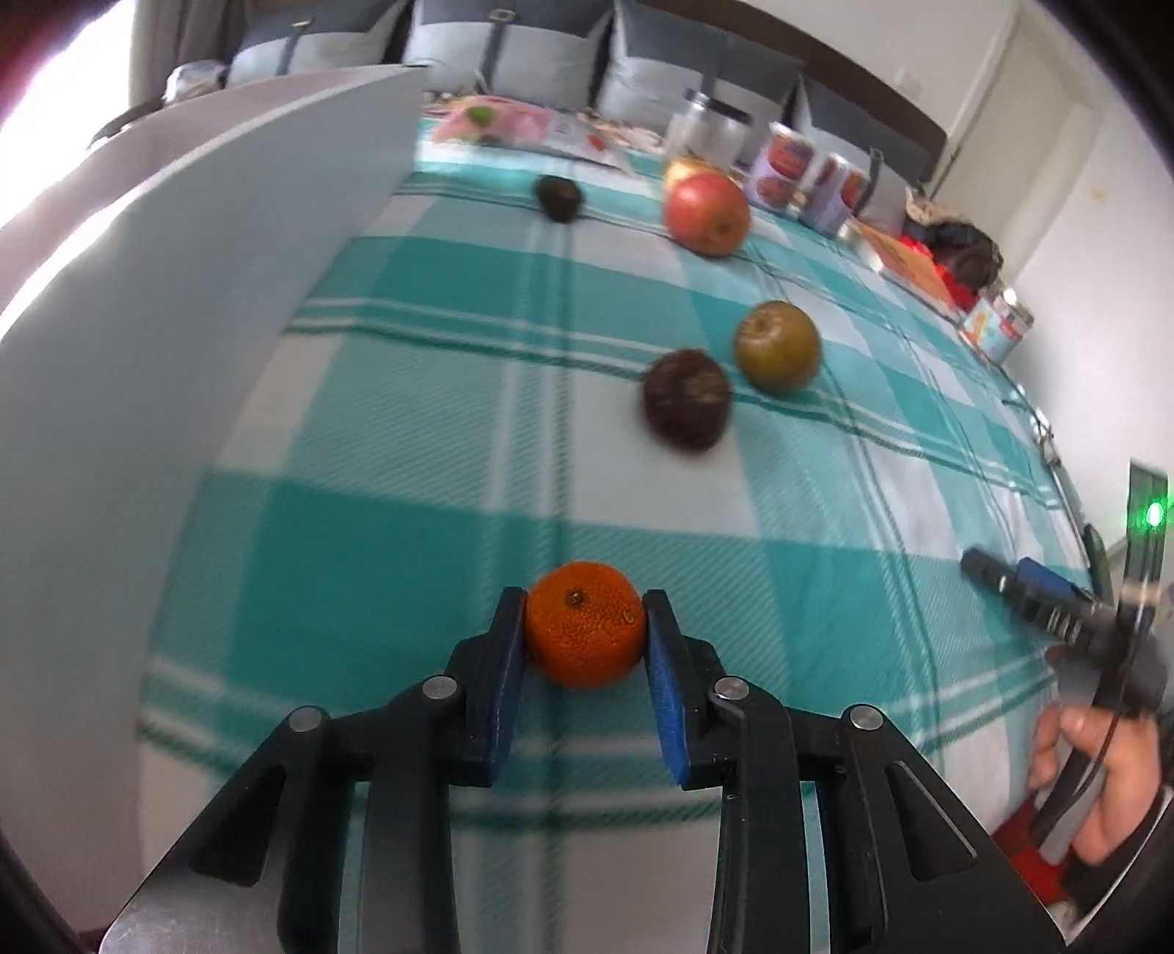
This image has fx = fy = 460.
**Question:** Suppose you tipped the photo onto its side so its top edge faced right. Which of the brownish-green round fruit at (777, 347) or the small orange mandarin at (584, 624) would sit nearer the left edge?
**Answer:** the small orange mandarin

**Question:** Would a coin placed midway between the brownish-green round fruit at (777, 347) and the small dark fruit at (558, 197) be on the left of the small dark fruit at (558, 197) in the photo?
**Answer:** no

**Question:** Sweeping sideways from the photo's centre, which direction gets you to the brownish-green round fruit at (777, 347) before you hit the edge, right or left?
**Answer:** right

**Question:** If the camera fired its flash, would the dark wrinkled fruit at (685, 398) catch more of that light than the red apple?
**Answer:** yes

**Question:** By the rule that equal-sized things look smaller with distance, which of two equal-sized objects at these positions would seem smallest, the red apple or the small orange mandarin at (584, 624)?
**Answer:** the red apple

